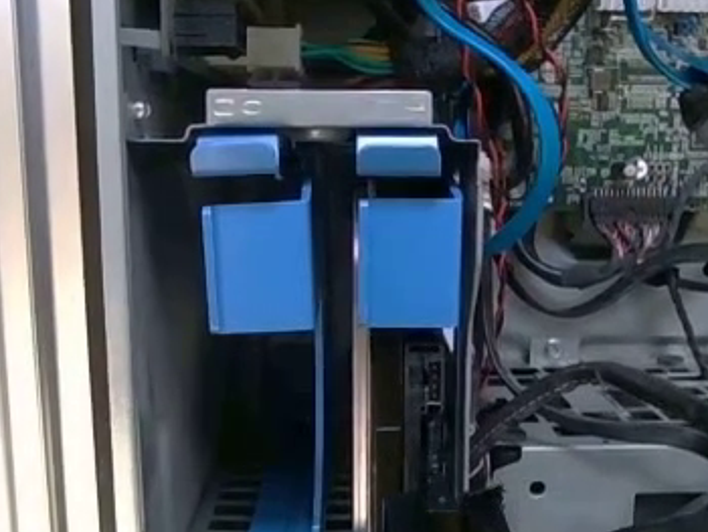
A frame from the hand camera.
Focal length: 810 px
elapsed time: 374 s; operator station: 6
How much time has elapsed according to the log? The elapsed time is 374 seconds.
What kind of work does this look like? Probably servicing or dismantling a computer.
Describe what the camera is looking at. The view shows the inside of an open computer case. Two blue plastic drive trays sit in a dark metal bay near the middle, with light metal panels on the left. On the right there are black, red and blue cables, with part of a green circuit board at the top.
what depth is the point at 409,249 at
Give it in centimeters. 16
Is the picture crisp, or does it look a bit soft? A bit soft.
